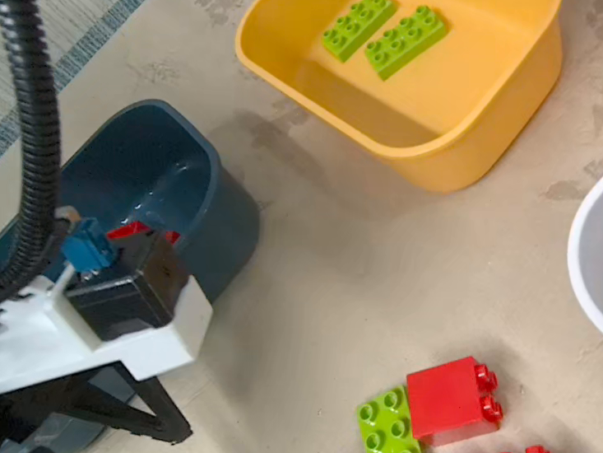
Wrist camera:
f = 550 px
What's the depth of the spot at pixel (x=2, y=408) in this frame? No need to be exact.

11 in

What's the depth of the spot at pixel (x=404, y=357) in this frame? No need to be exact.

13 in

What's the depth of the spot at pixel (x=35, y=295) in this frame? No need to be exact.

10 in

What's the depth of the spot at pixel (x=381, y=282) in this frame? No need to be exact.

15 in

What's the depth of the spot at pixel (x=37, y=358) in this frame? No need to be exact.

10 in

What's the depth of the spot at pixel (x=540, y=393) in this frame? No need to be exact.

11 in

